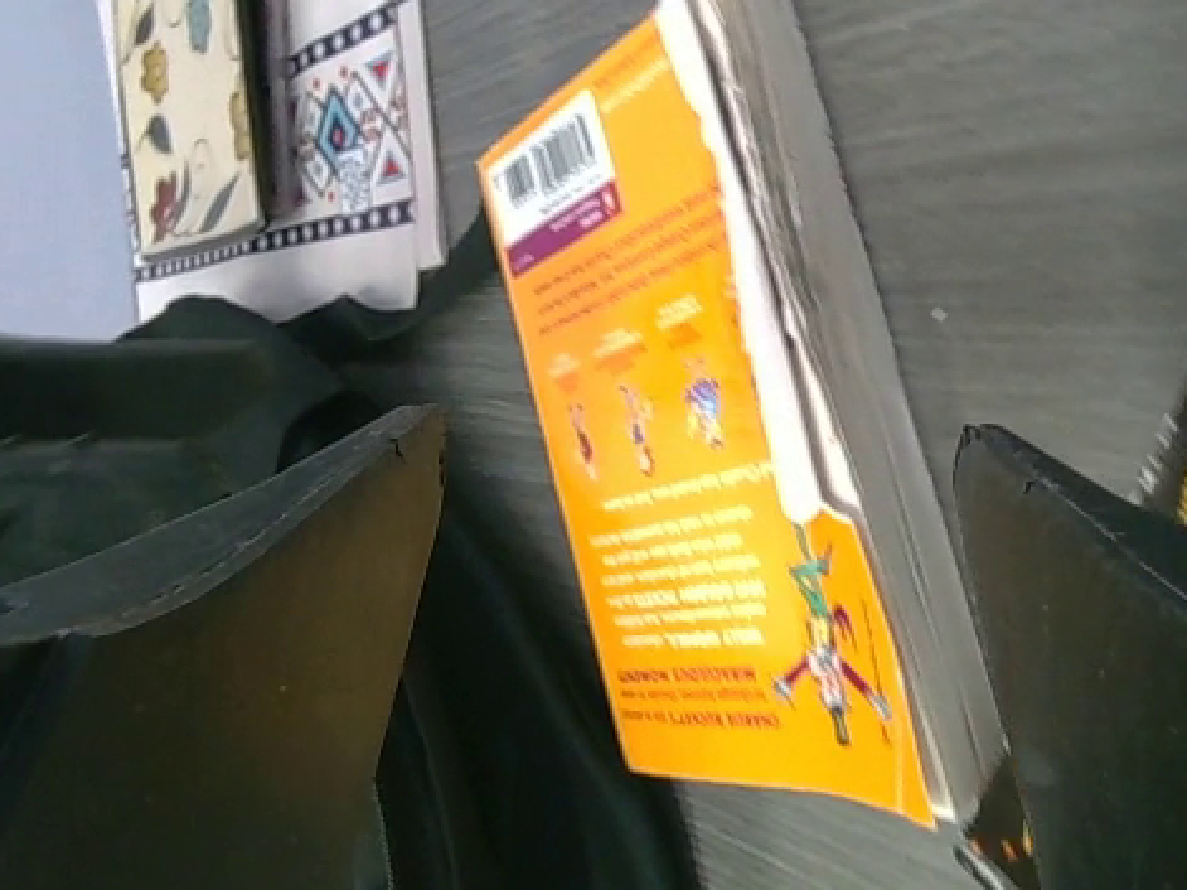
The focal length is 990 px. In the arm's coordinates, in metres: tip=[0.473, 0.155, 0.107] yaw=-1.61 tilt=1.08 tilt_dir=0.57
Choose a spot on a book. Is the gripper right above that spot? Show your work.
Book: at (787, 641)
Going straight down, the gripper lands at: (1000, 380)
Offset right in the picture ≈ -0.046 m
Offset up in the picture ≈ -0.067 m
Picture right, in the arm's axes = (cos(yaw), sin(yaw)) = (cos(-1.61), sin(-1.61)) = (-0.039, -0.999)
Picture up, in the arm's axes = (-sin(yaw), cos(yaw)) = (0.999, -0.039)
Move = offset right × picture right + offset up × picture up = -0.046 × (-0.039, -0.999) + (-0.067) × (0.999, -0.039) = (-0.065, 0.049) m
Goal = tip + move = (0.473, 0.155) + (-0.065, 0.049) = (0.408, 0.204) m
Length of the move = √((-0.065)² + 0.049²) = 0.081 m
Lined up (within 0.02 m)? 0.081 ≥ 0.02, so no
